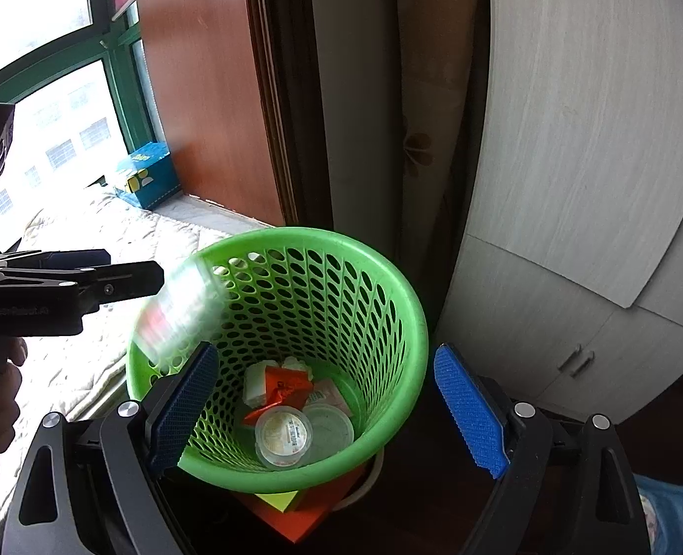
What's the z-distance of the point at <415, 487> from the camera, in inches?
26 inches.

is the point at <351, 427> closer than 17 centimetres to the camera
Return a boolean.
False

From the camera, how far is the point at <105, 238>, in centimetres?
46 centimetres.

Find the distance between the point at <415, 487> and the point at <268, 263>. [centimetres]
70 centimetres.

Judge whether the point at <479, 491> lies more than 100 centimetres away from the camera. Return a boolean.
False

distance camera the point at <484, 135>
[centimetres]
39 centimetres.

